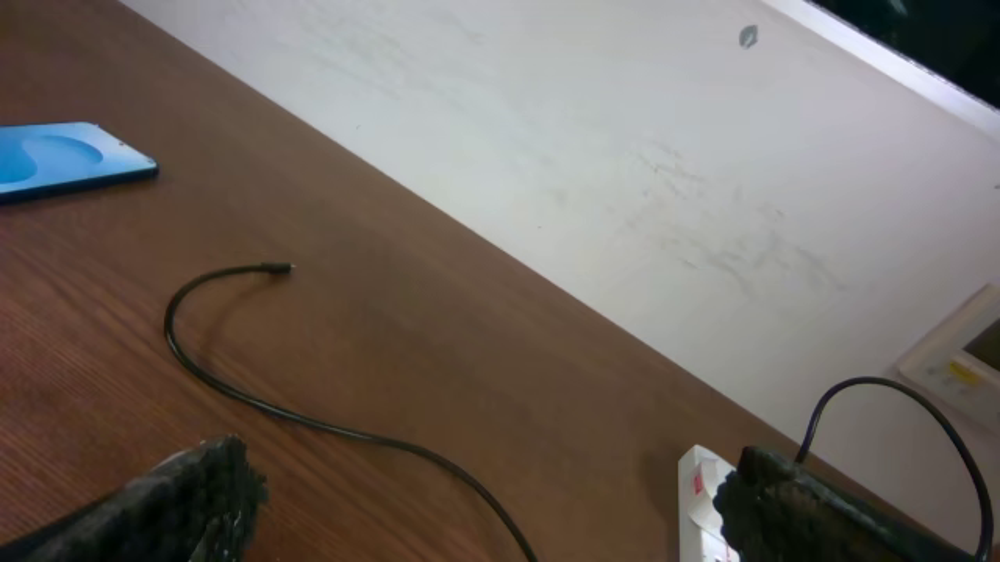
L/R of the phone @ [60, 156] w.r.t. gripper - left
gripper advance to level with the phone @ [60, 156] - 29.0 centimeters
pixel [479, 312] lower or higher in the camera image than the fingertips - higher
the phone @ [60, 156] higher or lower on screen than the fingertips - higher
